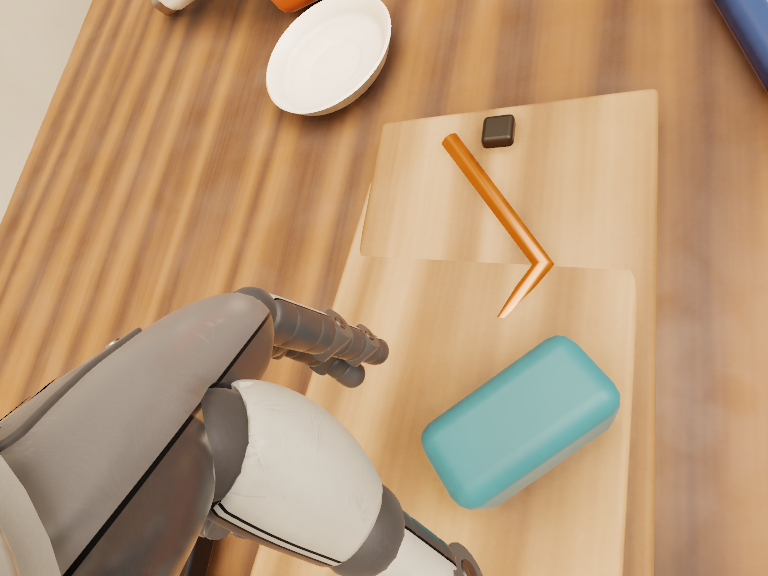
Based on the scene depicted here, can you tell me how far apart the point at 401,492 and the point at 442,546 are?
0.364ft

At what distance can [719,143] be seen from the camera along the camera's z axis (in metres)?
0.228

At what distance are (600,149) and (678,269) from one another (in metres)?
0.072

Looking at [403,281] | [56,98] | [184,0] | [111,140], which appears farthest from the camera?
[56,98]

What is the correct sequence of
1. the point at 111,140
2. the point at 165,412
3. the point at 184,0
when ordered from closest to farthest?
the point at 165,412
the point at 184,0
the point at 111,140

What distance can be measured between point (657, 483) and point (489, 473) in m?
0.101

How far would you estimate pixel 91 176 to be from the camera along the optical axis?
1.511ft

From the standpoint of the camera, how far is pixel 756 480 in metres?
0.184

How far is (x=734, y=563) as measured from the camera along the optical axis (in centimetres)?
17.9

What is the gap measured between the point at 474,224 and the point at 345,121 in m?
0.153

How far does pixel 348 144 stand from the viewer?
33.0 cm

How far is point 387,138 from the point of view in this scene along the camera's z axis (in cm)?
29.0

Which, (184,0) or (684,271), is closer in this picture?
(684,271)

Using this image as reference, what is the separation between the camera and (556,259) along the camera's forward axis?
223 mm

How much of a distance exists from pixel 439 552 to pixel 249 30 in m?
0.470

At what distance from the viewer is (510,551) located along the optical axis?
0.179m

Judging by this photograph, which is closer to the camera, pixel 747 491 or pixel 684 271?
pixel 747 491

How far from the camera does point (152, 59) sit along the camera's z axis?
0.481 m

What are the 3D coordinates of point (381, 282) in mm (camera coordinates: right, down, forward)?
(-1, -3, 257)

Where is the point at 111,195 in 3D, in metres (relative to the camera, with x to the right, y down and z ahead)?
(-0.269, -0.091, 0.436)

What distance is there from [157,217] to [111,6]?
367mm

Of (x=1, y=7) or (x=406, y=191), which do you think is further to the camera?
(x=1, y=7)

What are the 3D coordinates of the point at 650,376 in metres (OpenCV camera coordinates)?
(0.116, 0.038, 0.192)
